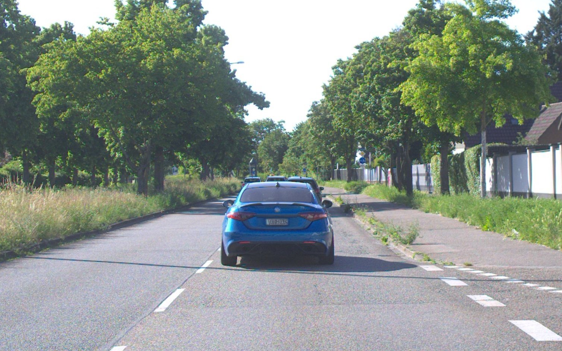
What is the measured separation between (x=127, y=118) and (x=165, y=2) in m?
14.8

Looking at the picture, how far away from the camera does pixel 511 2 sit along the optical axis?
38438mm

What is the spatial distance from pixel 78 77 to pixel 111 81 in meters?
1.86

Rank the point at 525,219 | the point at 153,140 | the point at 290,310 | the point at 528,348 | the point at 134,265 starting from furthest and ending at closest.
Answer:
the point at 153,140
the point at 525,219
the point at 134,265
the point at 290,310
the point at 528,348

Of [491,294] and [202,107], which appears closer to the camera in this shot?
[491,294]

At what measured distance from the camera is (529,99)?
38.7 m

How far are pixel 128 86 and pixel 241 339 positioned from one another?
45798mm

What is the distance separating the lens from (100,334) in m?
12.3

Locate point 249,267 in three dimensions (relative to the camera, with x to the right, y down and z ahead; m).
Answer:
(-0.51, 1.50, 21.12)

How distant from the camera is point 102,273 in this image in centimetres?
2011

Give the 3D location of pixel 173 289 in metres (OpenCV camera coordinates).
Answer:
(-1.44, 1.51, 17.21)

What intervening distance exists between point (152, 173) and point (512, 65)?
89.5ft

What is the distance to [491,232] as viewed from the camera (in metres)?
30.7

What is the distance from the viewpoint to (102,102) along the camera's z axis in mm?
58932

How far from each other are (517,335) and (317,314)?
2912 millimetres

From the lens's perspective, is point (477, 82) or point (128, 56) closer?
point (477, 82)

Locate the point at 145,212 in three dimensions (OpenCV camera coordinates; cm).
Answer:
(-460, 125, 4382)

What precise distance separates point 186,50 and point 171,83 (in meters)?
2.80

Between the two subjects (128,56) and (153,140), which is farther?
(153,140)

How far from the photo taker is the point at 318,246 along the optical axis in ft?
65.5

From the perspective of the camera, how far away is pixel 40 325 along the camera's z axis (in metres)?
13.1

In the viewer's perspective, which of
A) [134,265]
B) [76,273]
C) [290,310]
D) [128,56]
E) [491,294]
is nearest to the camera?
[290,310]

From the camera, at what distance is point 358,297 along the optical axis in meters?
15.6
